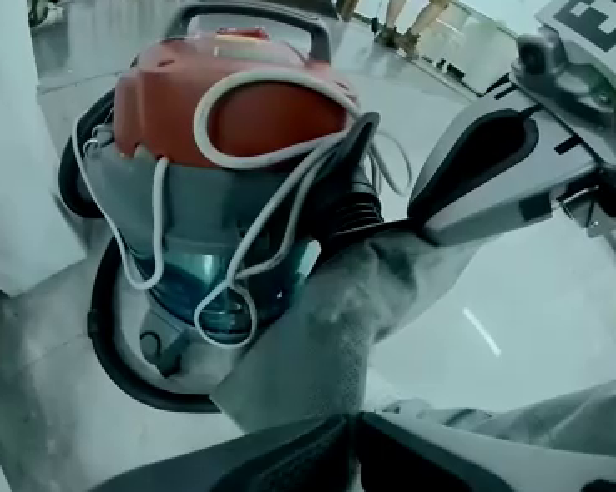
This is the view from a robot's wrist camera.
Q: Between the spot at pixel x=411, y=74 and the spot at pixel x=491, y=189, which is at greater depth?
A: I think the spot at pixel x=411, y=74.
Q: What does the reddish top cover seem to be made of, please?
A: Hard plastic
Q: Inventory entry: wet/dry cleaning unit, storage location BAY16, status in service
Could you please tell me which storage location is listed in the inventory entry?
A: BAY16
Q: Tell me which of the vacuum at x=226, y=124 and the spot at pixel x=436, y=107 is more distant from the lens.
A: The spot at pixel x=436, y=107 is the more distant one.
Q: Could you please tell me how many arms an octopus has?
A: An octopus has eight arms.
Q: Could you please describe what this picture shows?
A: A vacuum cleaner with a reddish top and a pale looped cord stands on a light floor, with dark-tipped gripper parts in the foreground and someone's legs in the background.
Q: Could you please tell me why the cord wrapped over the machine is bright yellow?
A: The cord is actually a pale whitish grey, not bright yellow.
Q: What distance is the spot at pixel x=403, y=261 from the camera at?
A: Depth: 15.2 cm.
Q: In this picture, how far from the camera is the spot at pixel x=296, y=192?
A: Roughly 18.8 cm from the viewpoint.
